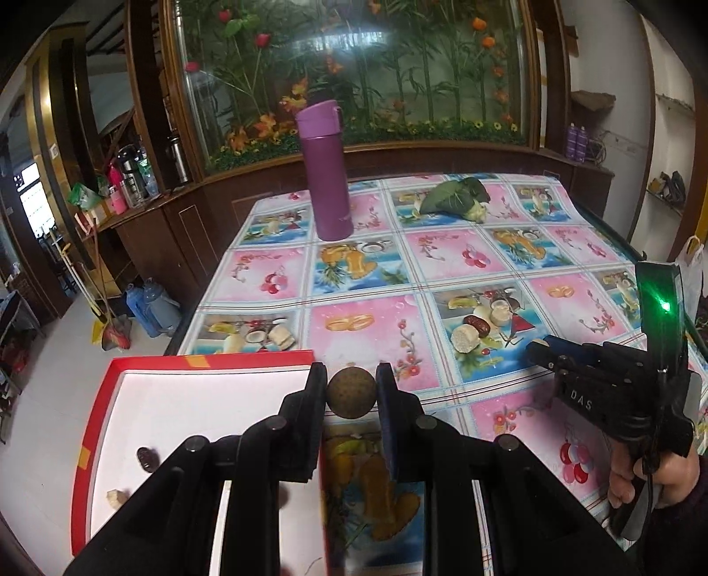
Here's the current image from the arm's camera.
<question>What distance is the spot at pixel [371, 342] from the camera at? Give it in cm. Just the number.</question>
<answer>28.0</answer>
<question>How far from the camera would you say the spot at pixel [197, 313] is? Give it in cm. Just the number.</question>
<answer>32.7</answer>
<question>Relative to the camera, is the spot at pixel [496, 332] nearer than the spot at pixel [298, 322]? Write 1 for yes and 0 for no.</question>
<answer>1</answer>
<question>What's the as-the-crow-flies distance from the spot at pixel [371, 342] to the spot at pixel [496, 332]? Give it in cm. Just the number.</question>
<answer>13.7</answer>
<question>The spot at pixel [298, 322] and the spot at pixel [566, 246]: distance? Give it in cm. Just the number.</question>
<answer>46.7</answer>
